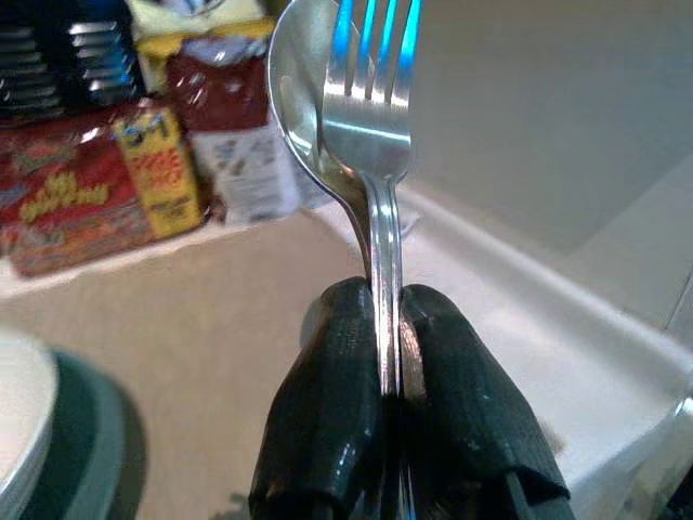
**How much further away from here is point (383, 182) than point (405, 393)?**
4.4 cm more distance.

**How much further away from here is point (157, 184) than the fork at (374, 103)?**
27.7 cm more distance.

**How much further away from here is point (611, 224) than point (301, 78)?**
11.5 cm more distance.

